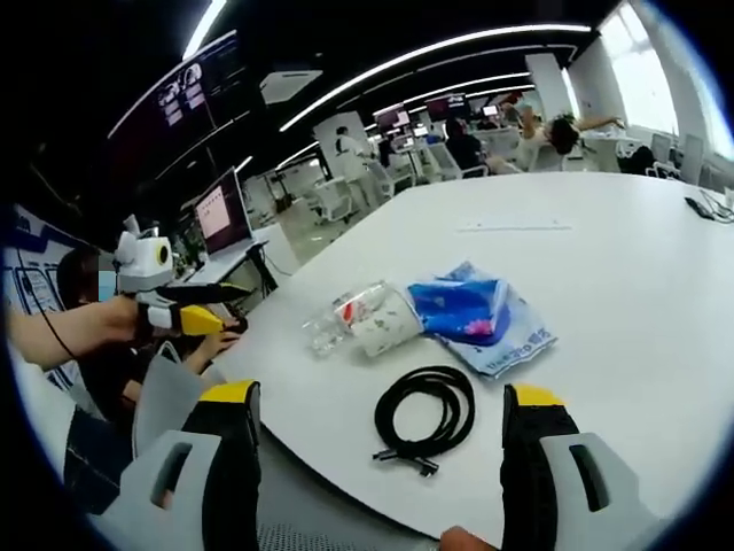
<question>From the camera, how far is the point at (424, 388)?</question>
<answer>Approx. 25.7 cm.</answer>
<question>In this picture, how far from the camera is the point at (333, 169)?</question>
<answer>Approx. 497.5 cm.</answer>
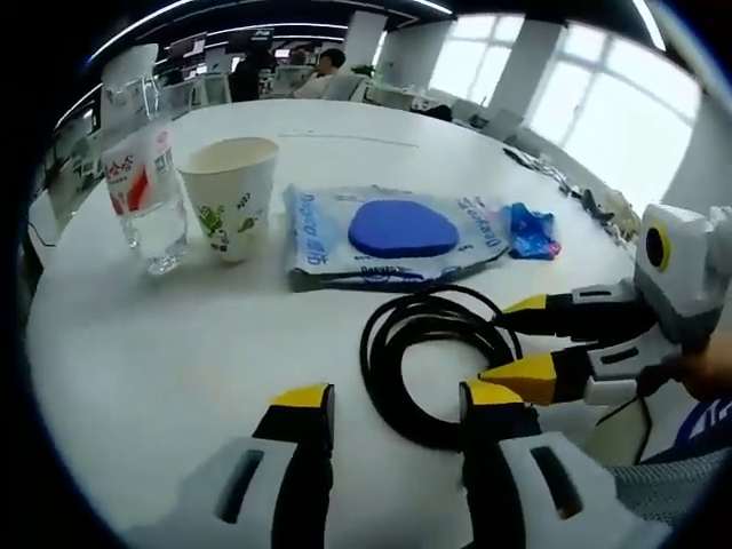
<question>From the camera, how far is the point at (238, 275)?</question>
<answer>Approx. 15.7 cm.</answer>
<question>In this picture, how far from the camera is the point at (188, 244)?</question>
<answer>Approx. 16.0 cm.</answer>
